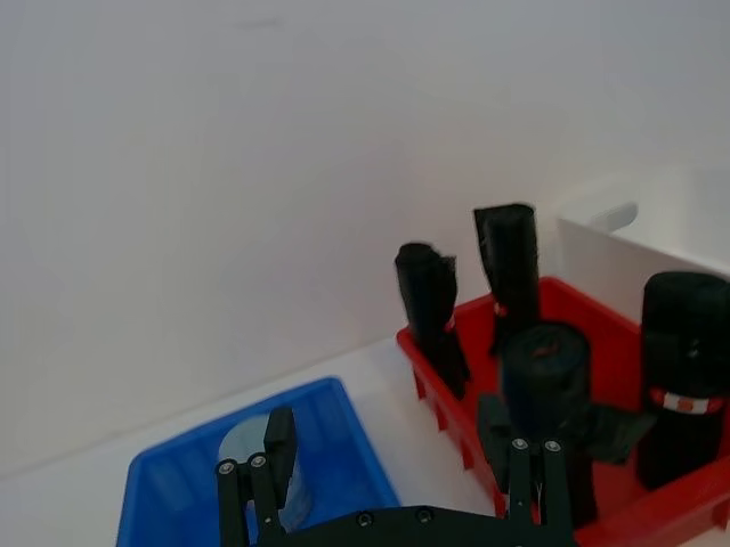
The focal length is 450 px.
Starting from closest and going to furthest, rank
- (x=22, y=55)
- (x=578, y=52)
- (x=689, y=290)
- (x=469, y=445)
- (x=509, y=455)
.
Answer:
(x=509, y=455) < (x=689, y=290) < (x=469, y=445) < (x=22, y=55) < (x=578, y=52)

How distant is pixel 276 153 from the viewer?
43.3 cm

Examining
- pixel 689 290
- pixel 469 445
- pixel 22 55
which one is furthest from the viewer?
pixel 22 55

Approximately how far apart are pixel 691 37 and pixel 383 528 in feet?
2.13

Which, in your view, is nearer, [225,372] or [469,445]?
[469,445]

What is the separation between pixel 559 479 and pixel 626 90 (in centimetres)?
53.3

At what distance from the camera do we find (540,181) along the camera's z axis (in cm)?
53.9

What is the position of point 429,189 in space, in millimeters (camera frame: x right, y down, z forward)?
(69, -86, 498)

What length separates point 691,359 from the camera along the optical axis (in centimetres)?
25.0

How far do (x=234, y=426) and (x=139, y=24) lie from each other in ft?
1.11

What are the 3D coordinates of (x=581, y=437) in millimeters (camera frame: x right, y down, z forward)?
(106, 84, 220)

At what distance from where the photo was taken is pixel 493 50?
0.46 metres

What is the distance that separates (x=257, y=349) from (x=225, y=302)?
0.224 feet

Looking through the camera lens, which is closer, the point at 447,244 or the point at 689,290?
the point at 689,290

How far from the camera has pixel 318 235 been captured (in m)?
0.48

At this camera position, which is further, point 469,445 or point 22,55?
point 22,55

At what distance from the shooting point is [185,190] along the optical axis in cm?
42.1

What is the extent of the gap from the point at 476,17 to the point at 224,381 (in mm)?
466

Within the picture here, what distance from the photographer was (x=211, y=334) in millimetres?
480

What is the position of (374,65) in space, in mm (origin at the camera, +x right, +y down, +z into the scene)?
(7, -194, 431)

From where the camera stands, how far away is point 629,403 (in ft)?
1.25

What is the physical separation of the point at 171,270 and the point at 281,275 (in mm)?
108

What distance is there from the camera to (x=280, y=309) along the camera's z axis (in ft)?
1.62
